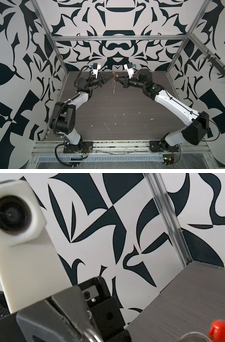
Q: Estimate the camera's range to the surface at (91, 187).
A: 26.4 in
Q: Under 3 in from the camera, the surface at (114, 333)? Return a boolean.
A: False
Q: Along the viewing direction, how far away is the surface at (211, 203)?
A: 24.2 in
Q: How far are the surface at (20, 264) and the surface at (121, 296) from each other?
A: 24.1 in
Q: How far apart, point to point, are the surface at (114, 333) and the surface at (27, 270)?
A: 3.2 in
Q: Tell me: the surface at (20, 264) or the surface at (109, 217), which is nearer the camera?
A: The surface at (20, 264)
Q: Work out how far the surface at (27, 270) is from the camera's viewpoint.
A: 6.5 in
